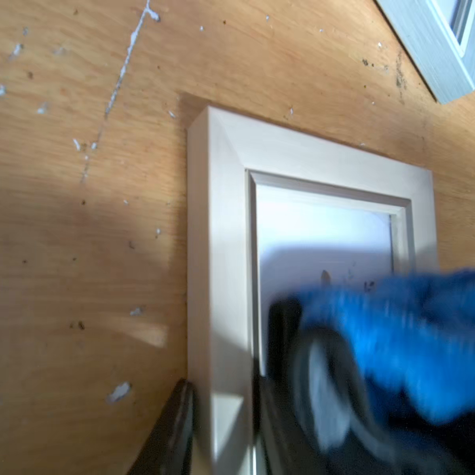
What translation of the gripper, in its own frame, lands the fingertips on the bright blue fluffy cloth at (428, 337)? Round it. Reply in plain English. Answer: The move is 7cm to the right, 2cm up and 1cm forward.
